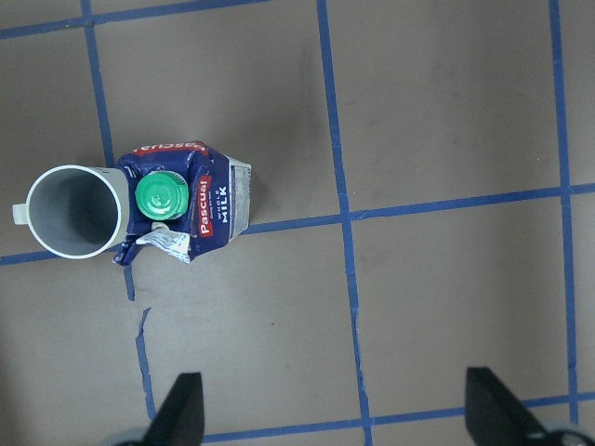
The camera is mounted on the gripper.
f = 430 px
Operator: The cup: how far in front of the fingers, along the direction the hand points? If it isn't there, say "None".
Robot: 11.5 inches.
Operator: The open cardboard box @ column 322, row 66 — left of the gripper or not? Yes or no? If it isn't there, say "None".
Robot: None
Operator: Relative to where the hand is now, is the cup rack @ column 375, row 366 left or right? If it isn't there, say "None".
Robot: None
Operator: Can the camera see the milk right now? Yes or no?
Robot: Yes.
